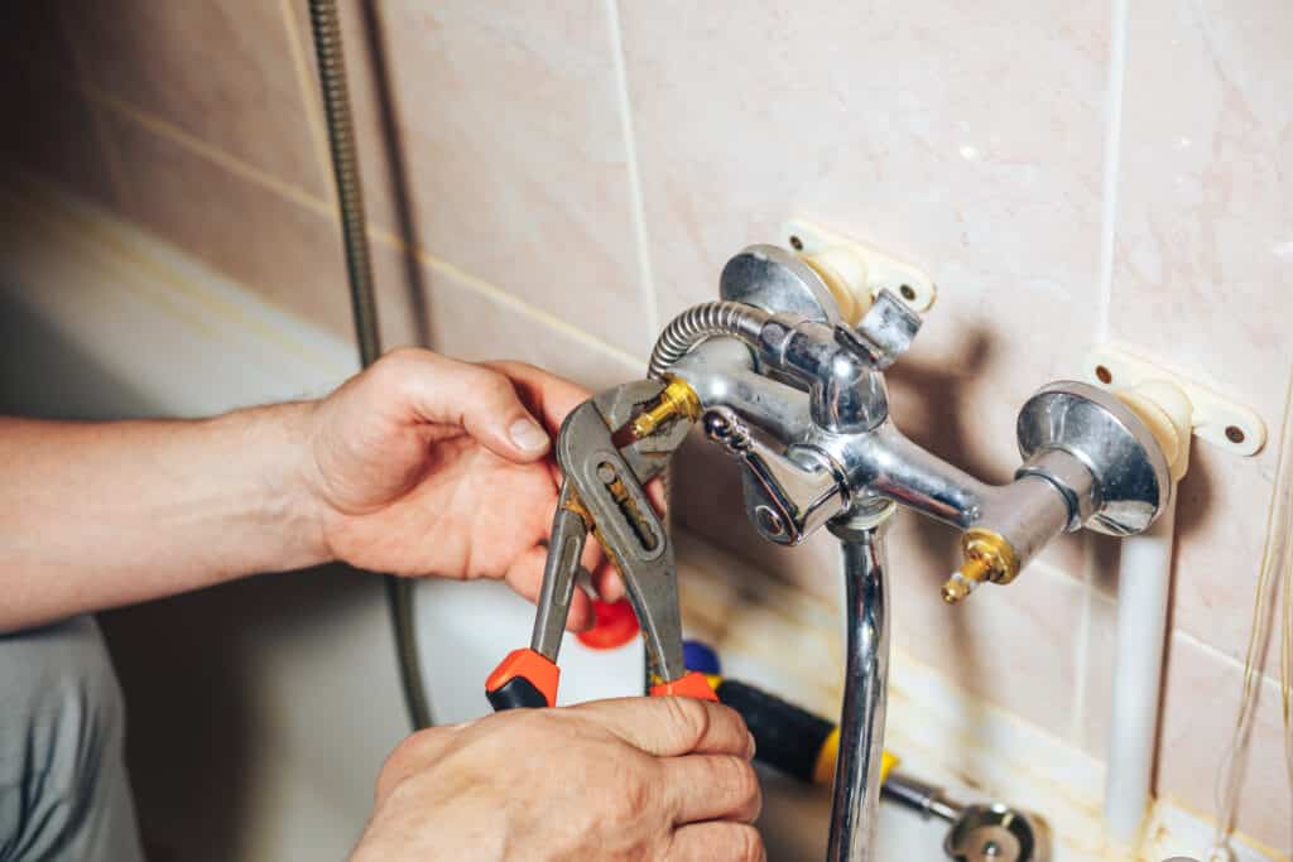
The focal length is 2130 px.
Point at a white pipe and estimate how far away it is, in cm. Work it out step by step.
Location: (1143, 622)
Endpoints: (1124, 847), (1167, 385)
Apparent size = √((1167 − 1124)² + (847 − 385)²) = 464 px
True size ≈ 18.0 cm
Depth = focal length × true size ÷ apparent size = 2130 × 18.0 ÷ 464 = 82.6 cm
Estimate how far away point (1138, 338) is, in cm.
78.1
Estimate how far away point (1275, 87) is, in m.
0.699
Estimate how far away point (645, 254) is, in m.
0.959
